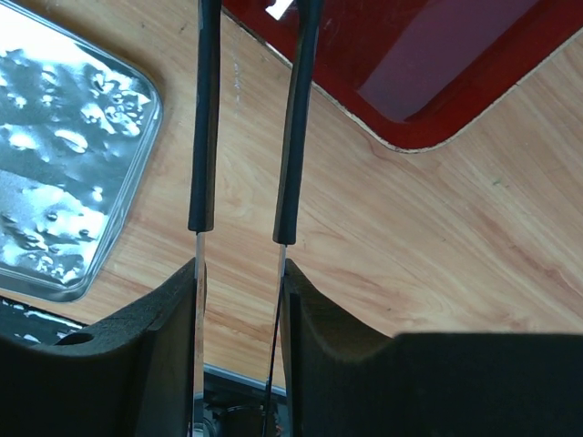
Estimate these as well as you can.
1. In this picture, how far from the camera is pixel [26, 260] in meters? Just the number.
0.250
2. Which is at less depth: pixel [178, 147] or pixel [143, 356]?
pixel [143, 356]
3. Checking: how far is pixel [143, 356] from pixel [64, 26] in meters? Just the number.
0.171
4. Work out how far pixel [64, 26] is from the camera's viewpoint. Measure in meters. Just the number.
0.169
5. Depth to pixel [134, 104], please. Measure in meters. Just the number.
0.194
